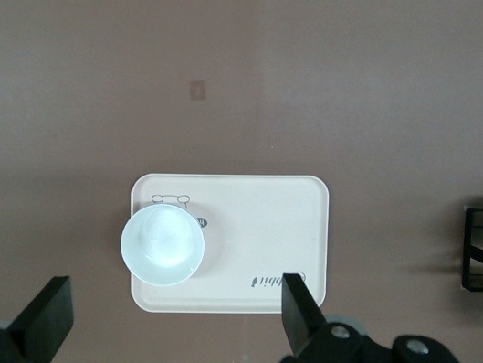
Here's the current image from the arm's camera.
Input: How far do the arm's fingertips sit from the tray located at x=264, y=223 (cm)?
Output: From the end effector fingertips to the tray it is 41.1 cm.
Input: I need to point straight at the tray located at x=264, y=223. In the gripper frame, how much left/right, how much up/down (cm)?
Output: To center the tray located at x=264, y=223 on the tool axis, the gripper moves 10.9 cm right and 9.1 cm down.
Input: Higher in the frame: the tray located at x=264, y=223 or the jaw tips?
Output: The tray located at x=264, y=223 is higher in the frame.
